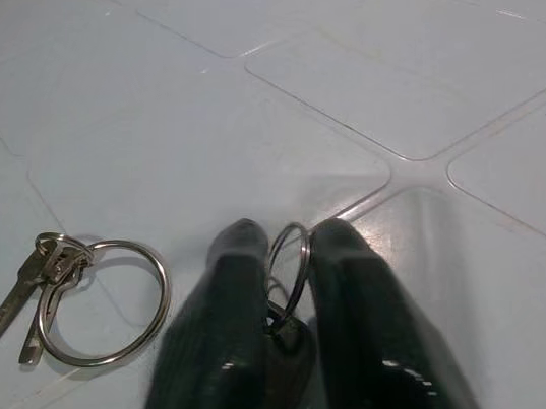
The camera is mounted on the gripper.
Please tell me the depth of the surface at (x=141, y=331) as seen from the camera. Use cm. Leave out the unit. 11.1
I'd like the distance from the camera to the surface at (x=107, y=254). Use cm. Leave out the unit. 13.0
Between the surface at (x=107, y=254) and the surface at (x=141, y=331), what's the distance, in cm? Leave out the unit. 3.2
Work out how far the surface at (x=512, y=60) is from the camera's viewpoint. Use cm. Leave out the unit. 17.6
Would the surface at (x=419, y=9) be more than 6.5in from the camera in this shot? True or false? True
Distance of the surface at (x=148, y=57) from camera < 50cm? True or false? True
